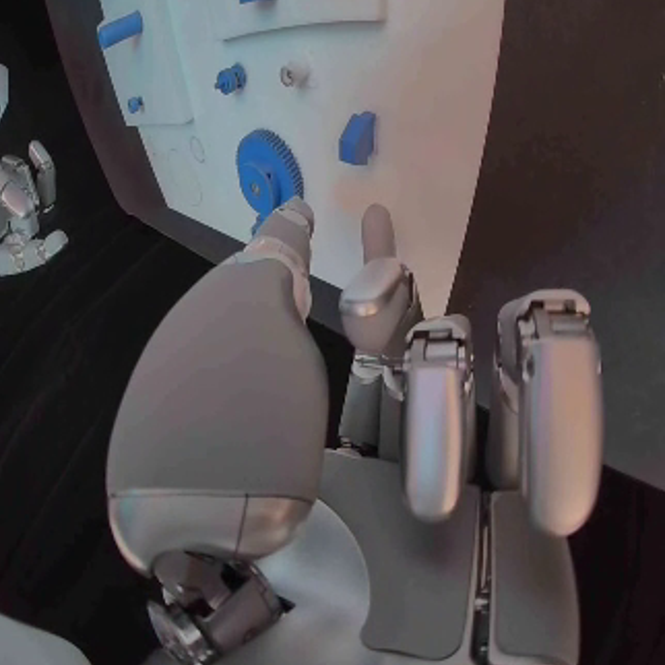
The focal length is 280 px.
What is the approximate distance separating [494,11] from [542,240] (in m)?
0.101

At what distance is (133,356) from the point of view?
69.2 centimetres

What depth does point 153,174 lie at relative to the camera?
1.034ft

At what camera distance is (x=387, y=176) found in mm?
157

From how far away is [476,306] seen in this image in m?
0.187

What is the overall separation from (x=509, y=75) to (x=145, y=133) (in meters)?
0.367

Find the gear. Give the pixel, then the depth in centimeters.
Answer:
[267,172], 18.0 centimeters

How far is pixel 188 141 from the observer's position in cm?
23.0

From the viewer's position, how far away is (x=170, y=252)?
0.903 meters

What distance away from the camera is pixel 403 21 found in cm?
9.2

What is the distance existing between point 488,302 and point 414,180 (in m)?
0.088

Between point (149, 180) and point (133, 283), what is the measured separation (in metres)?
0.669

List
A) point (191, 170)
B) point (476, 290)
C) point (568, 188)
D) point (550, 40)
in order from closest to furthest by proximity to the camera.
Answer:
point (550, 40) → point (568, 188) → point (476, 290) → point (191, 170)

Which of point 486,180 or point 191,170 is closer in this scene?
point 486,180

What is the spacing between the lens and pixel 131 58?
17.0 cm

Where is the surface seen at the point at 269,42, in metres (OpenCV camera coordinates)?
(-0.038, -0.138, 0.130)

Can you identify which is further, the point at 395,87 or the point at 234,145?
the point at 234,145

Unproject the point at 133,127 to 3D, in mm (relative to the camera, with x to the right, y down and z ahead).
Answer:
(-260, -205, 268)
